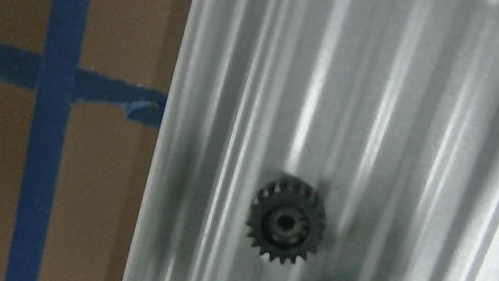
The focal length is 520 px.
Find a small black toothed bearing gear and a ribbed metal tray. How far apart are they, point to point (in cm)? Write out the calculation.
Small black toothed bearing gear: at (286, 218), depth ≈ 13.5 cm
Ribbed metal tray: at (455, 76), depth ≈ 13.6 cm
Gap in the image plane ≈ 5.7 cm
Depth gap = 13.6 - 13.5 = 0.1 cm
Total distance = sqrt(gap in the image plane^2 + depth gap^2) = sqrt(5.7^2 + 0.1^2) = 5.7 cm
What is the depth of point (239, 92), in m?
0.138
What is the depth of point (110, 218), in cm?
14.9
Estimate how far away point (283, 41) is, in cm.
13.5
